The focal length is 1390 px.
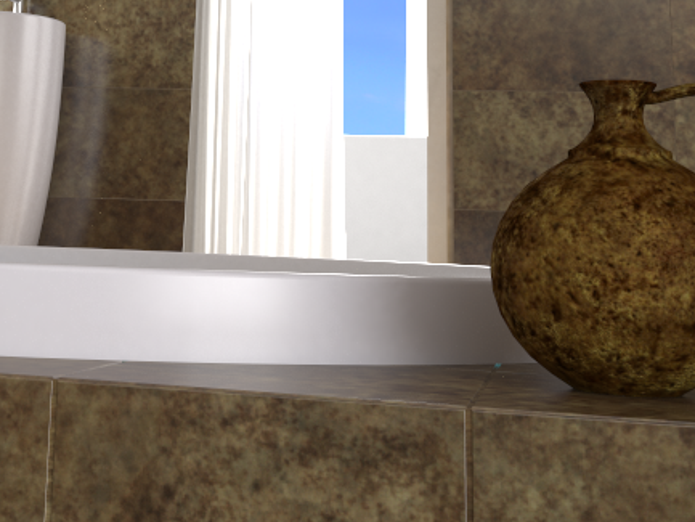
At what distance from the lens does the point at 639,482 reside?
1.10 m

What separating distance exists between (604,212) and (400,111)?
19.5 metres

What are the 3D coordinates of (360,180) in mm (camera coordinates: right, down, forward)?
(64, -395, 6973)

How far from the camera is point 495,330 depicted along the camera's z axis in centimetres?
155

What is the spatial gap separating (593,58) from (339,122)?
0.79 meters

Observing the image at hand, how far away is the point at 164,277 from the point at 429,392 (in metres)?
0.30

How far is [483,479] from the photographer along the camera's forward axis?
1.12 m

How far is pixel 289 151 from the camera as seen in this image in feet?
14.3

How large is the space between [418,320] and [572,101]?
9.50 feet

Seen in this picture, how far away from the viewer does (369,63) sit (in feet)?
67.0

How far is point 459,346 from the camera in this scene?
1518mm

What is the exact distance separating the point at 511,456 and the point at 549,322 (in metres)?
0.16

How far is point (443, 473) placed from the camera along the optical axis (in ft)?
3.69

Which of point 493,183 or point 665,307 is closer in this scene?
point 665,307

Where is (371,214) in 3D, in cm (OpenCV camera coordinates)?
(12, -23, 696)

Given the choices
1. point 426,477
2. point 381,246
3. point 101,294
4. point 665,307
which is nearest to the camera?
point 426,477

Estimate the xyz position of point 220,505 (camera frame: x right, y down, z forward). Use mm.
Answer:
(-102, 186, 1153)

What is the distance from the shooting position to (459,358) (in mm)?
1517

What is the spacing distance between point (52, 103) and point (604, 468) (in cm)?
340

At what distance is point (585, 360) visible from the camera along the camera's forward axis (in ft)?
4.07

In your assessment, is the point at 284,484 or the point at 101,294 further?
the point at 101,294

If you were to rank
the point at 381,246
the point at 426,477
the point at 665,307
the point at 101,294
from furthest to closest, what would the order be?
the point at 381,246
the point at 101,294
the point at 665,307
the point at 426,477

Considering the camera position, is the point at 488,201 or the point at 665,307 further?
the point at 488,201
